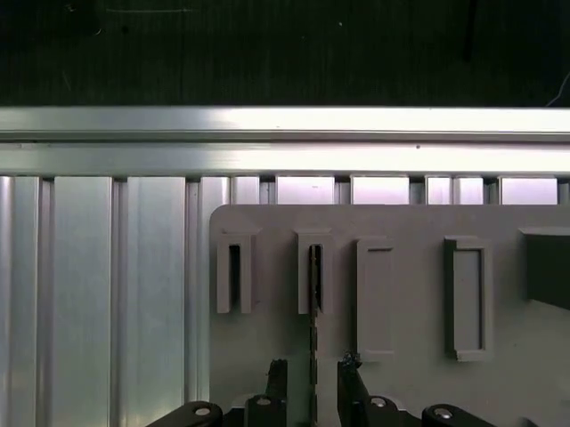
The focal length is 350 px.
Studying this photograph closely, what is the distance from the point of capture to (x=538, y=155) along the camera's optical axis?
18.7cm

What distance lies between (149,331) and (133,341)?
1.0 cm

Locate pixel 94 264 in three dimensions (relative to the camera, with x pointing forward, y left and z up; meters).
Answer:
(0.185, 0.100, -0.025)

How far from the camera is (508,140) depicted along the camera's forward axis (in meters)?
0.187

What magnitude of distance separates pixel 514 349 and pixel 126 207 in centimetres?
21.5

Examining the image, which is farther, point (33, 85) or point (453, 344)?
point (33, 85)

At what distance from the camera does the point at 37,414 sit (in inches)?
7.33

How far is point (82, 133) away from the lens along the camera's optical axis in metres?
0.184

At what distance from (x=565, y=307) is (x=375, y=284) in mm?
82

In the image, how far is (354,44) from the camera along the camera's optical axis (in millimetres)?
985

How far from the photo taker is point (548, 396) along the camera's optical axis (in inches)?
7.04

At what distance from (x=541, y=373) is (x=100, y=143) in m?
0.259

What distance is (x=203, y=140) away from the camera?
18.7cm

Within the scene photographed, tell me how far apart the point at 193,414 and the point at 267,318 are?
7.6 cm

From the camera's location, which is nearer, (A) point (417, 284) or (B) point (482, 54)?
(A) point (417, 284)

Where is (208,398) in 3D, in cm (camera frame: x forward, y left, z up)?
(18.1, 3.9, -9.3)

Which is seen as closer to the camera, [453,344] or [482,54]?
[453,344]

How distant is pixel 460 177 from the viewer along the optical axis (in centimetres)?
18.8

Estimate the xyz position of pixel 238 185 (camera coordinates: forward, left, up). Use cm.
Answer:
(18.6, 2.4, 1.7)

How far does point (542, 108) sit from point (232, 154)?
0.167 meters

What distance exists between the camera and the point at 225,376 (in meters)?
0.180
